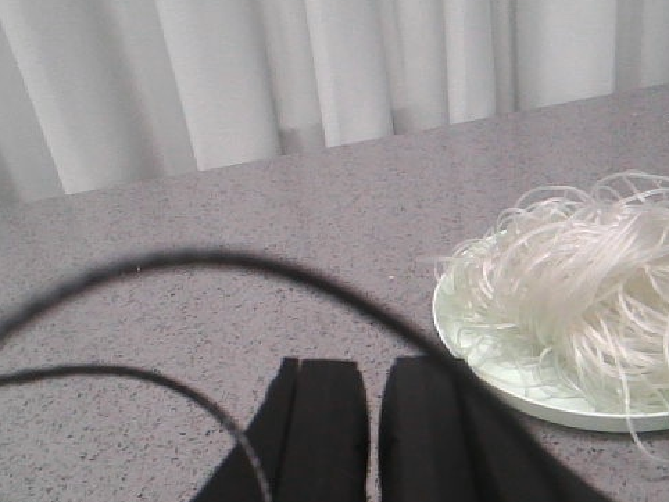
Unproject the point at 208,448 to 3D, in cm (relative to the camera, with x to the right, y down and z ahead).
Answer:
(-6.4, 10.1, 35.4)

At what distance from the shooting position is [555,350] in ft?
1.10

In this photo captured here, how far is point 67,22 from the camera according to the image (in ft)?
2.05

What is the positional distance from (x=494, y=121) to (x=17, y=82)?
45.6 cm

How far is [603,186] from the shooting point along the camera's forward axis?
1.707 feet

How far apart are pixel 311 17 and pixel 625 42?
1.067 feet

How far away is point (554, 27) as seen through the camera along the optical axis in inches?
26.06

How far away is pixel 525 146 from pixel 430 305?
25.2 cm

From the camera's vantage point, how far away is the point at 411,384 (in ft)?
0.36

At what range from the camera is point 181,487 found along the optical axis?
13.19 inches

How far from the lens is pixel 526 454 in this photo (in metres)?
0.08

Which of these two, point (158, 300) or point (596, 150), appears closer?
point (158, 300)

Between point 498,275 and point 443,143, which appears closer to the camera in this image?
point 498,275

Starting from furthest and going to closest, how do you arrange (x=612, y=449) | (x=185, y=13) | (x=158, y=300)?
(x=185, y=13) → (x=158, y=300) → (x=612, y=449)

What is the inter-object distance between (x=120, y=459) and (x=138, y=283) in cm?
17.9

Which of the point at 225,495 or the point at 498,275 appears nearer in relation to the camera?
the point at 225,495

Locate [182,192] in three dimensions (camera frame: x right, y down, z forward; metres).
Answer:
(-0.142, -0.055, 0.648)

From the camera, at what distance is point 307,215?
1.850 feet

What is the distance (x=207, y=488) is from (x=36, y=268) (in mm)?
533

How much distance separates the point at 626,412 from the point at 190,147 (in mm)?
518

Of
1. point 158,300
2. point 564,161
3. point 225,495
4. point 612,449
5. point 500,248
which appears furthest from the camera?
point 564,161

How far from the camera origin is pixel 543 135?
0.63 metres

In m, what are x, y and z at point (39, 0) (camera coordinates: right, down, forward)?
(-0.253, -0.216, 0.607)
